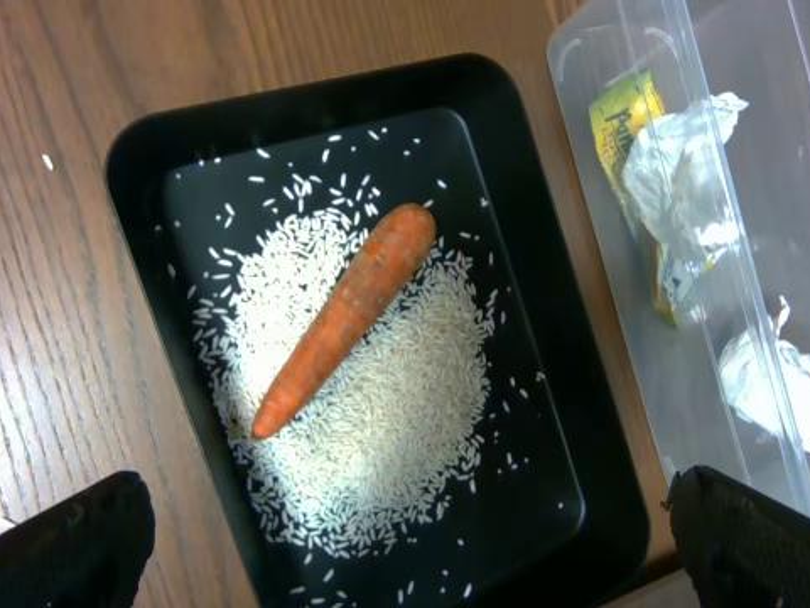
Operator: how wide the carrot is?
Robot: 2.2 centimetres.
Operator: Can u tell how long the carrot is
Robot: 12.8 centimetres.
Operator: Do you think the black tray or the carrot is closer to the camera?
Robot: The carrot.
